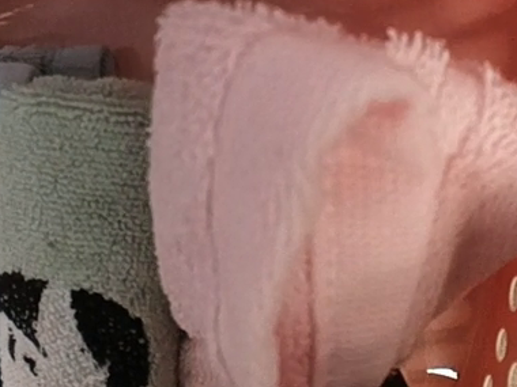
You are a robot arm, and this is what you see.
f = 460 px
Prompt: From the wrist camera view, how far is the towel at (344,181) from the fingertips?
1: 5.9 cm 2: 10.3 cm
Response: 1: 5.9 cm

